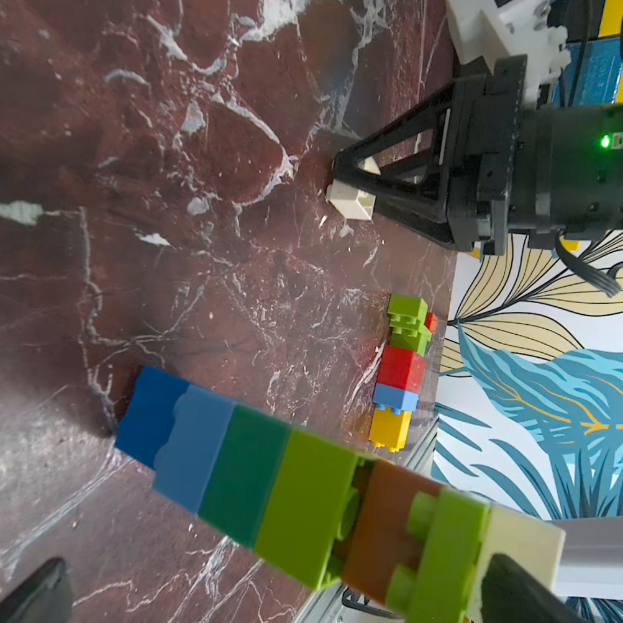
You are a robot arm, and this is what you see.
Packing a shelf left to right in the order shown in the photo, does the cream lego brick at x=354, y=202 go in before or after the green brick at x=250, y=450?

After

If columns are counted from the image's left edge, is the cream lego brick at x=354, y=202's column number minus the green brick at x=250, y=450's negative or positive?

Positive

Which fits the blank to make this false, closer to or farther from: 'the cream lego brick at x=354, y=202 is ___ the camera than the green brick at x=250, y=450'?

Closer to

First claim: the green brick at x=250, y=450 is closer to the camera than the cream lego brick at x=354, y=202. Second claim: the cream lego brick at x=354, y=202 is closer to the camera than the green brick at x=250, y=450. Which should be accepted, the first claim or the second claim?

The first claim

